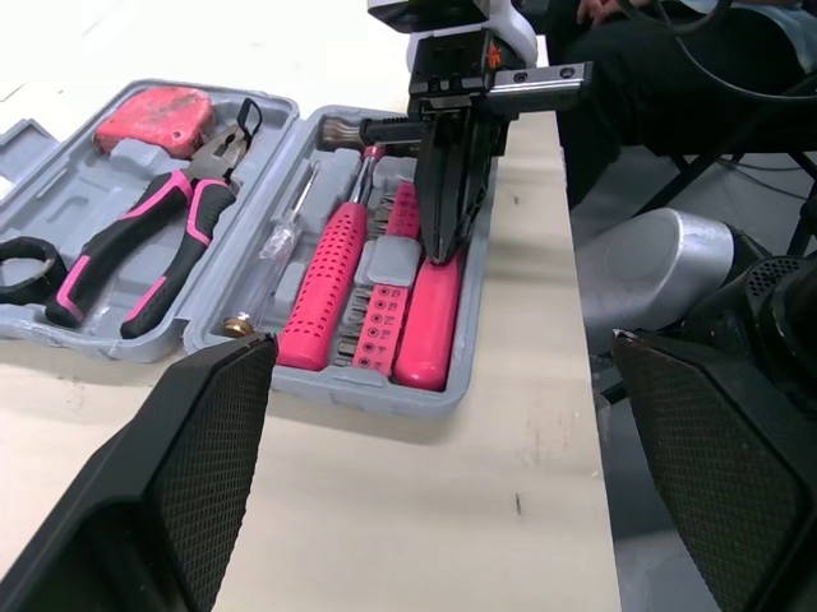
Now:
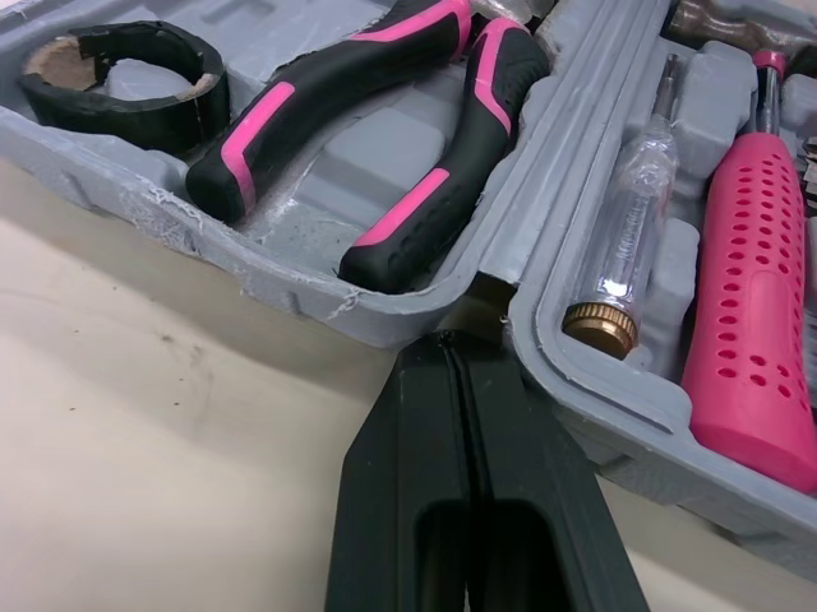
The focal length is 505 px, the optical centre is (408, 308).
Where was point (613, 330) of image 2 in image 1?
[237, 327]
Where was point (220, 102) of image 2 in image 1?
[60, 270]
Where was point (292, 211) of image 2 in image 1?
[107, 311]
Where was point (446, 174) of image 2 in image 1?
[164, 278]
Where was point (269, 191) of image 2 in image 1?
[93, 306]
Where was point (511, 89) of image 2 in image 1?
[208, 220]
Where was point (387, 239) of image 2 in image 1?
[136, 316]
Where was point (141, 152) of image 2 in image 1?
[20, 307]
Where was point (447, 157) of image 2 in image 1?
[169, 268]
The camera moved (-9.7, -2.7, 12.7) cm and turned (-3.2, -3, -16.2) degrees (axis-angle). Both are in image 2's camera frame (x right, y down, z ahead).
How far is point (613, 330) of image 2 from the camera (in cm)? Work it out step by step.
Match in image 1: (237, 327)
Lens distortion: small
Without the rotation = (237, 327) rotated by (3.2, 3, 16.2) degrees = (271, 255)
Shift in x = 271 - 613 = -342 px
Pixels from centre = 271 - 408 = -137 px
Depth = (focal length × move right - pixels from centre × move ahead) / shift = (505 × (-9.7) - (-137) × 12.7) / (-342) = (-4898.5 - (-1739.9)) / (-342) = -3158.6 / (-342) = 9.2 cm
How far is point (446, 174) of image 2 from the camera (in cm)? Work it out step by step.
Match in image 1: (164, 278)
Lens distortion: small
Without the rotation = (164, 278) rotated by (3.2, 3, 16.2) degrees = (215, 189)
Shift in x = 215 - 446 = -231 px
Pixels from centre = 215 - 408 = -193 px
Depth = (focal length × move right - pixels from centre × move ahead) / shift = (505 × (-9.7) - (-193) × 12.7) / (-231) = (-4898.5 - (-2451.1)) / (-231) = -2447.4 / (-231) = 10.6 cm
